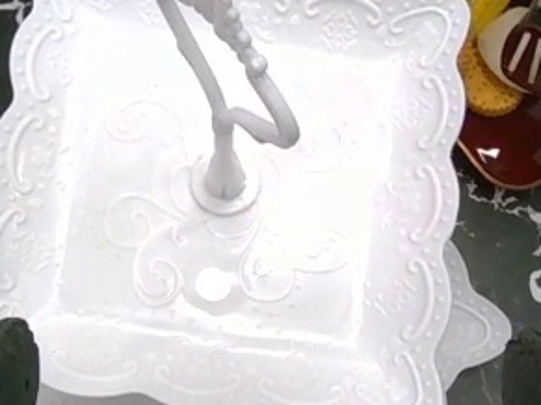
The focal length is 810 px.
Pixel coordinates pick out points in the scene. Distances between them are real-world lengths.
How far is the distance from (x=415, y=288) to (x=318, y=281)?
0.030m

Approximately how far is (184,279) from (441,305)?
80mm

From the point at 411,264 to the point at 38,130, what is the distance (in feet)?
0.412

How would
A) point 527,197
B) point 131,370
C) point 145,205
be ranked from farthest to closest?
point 527,197 > point 145,205 > point 131,370

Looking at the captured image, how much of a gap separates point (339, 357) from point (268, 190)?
5.8 centimetres

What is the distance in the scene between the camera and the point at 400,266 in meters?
0.251

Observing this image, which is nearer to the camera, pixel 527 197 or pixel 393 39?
pixel 393 39

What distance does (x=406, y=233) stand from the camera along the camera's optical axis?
0.254 m

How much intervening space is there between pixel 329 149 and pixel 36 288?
0.337ft

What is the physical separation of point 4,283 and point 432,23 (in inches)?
6.34

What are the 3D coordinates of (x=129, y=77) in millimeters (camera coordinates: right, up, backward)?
(-46, 41, -267)

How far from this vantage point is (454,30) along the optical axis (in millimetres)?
268

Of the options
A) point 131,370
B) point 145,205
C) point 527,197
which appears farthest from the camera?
point 527,197

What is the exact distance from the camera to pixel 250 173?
26.2 cm

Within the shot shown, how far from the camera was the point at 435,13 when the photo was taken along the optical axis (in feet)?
0.887

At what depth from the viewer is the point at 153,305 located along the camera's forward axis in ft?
0.817

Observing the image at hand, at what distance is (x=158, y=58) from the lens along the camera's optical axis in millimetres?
269

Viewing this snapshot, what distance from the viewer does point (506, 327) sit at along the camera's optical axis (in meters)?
0.478

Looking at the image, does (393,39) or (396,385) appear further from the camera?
(393,39)

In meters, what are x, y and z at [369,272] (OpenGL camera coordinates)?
(0.031, -0.022, -0.253)

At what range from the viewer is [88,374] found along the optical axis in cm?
23.6

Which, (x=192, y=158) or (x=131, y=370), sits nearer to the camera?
(x=131, y=370)

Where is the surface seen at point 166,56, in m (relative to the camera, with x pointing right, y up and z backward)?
(-0.034, 0.048, -0.269)
